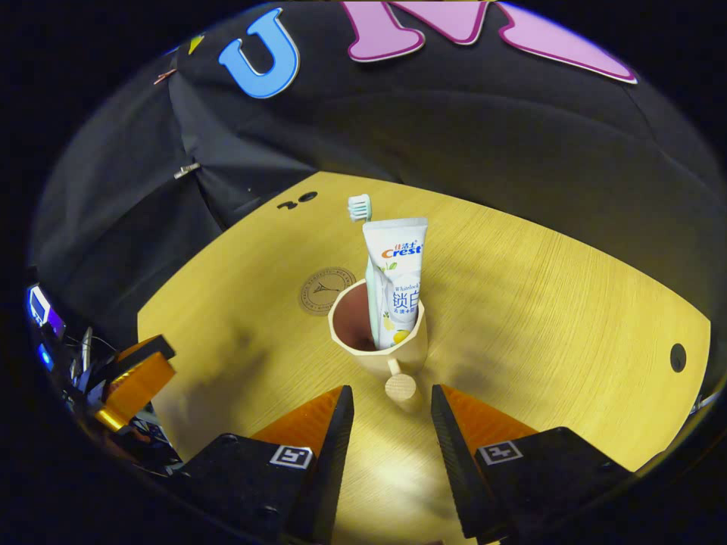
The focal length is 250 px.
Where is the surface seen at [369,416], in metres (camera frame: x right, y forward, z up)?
(0.003, 0.201, -0.161)

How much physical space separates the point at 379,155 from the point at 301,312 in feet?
1.301

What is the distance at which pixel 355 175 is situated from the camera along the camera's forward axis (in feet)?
2.038

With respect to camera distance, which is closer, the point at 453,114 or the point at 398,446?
the point at 398,446

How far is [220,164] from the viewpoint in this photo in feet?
2.398

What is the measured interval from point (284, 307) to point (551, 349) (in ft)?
1.156

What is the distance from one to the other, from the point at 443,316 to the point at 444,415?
178 mm

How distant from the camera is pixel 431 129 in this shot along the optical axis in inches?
12.58

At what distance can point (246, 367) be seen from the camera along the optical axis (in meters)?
0.281

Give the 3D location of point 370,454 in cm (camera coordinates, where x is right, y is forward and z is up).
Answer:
(0.1, 17.0, -19.7)

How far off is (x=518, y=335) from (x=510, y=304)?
46 mm

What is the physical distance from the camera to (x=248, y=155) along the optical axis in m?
0.702

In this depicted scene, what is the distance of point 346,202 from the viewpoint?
52.1 cm

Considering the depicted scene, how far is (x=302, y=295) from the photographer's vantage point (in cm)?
34.8

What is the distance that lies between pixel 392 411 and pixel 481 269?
22.4 cm

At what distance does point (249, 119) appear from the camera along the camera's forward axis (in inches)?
21.53

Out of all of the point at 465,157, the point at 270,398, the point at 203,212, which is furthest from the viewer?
the point at 203,212

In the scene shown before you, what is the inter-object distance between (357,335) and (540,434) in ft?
0.586

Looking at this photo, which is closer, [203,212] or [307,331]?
[307,331]

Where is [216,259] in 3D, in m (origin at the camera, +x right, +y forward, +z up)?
(-0.361, 0.519, 0.039)

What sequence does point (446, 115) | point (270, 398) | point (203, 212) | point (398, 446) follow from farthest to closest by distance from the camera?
point (203, 212), point (446, 115), point (270, 398), point (398, 446)

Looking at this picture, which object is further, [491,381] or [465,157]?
[465,157]

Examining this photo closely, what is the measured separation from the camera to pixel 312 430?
8.8 centimetres
